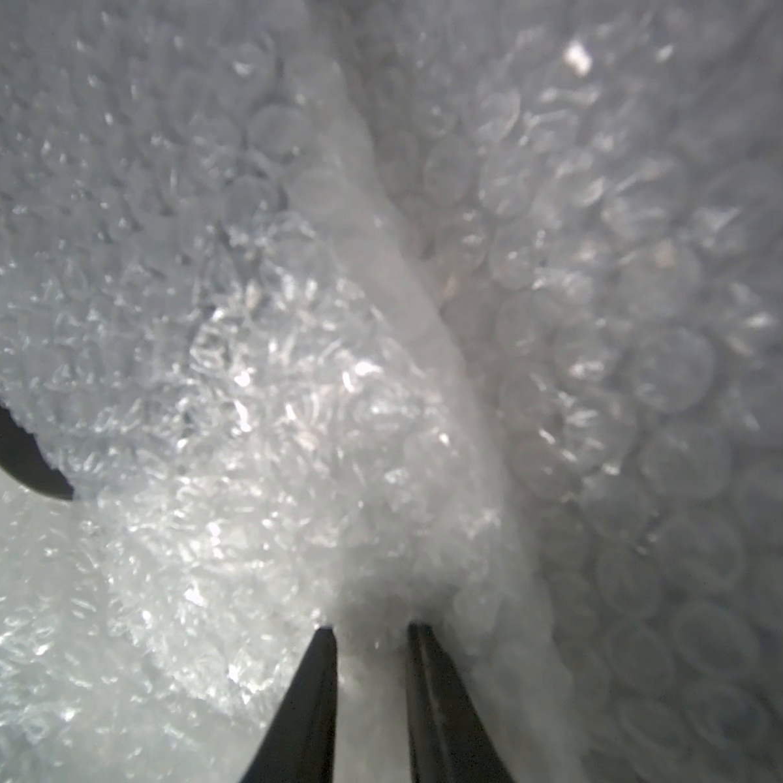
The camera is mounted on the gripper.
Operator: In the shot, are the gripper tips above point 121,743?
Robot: Yes
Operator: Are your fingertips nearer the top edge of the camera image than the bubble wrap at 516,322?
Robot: No
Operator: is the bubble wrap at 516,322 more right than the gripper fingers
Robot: Yes
